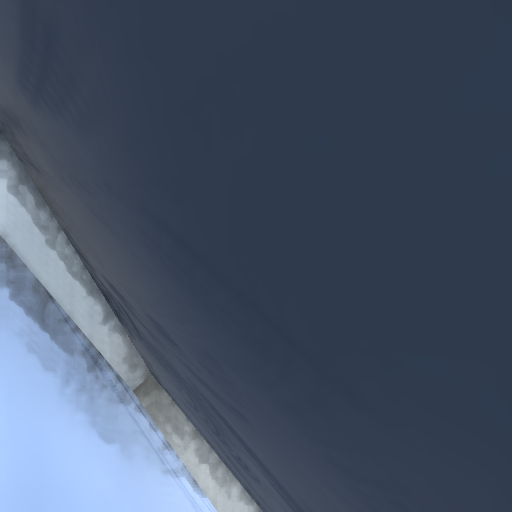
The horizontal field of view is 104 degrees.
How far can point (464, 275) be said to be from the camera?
0.08 m

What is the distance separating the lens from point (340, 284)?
112mm

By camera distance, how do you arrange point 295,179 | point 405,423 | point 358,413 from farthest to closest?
point 358,413 → point 405,423 → point 295,179

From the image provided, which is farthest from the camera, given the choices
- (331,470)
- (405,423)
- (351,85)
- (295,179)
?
(331,470)

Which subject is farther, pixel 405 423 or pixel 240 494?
pixel 240 494

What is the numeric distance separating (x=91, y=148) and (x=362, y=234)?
1.043 ft

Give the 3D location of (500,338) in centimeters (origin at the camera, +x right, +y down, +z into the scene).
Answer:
(9.6, 3.2, 7.8)

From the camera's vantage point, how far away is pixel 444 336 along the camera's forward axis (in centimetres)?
9.0

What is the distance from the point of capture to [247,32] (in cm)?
8.3

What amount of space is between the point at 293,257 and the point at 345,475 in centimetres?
27.8

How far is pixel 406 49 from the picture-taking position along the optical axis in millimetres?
60

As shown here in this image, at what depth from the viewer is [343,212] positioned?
0.09 metres

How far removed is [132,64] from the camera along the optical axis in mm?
134

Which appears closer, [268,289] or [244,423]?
[268,289]

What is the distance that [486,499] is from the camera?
118 mm

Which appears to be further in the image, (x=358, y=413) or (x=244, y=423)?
(x=244, y=423)

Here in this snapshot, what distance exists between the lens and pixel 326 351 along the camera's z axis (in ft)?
0.48

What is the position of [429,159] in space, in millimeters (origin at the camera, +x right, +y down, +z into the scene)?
(59, -33, 67)

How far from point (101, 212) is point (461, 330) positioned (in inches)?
18.00

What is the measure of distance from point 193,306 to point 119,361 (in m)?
1.53

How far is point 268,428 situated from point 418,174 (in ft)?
1.32

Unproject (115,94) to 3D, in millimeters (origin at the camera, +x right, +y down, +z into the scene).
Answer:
(-114, -131, 161)

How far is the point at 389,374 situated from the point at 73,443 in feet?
0.94
